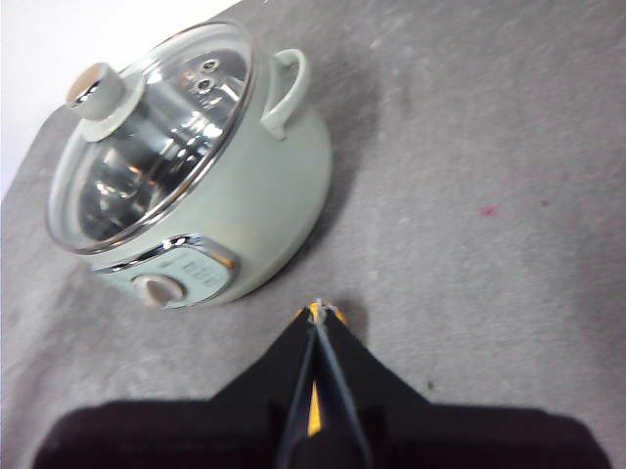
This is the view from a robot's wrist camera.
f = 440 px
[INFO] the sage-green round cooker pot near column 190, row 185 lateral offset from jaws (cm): 9.1 to the left
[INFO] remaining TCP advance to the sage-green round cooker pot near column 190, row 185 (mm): 192
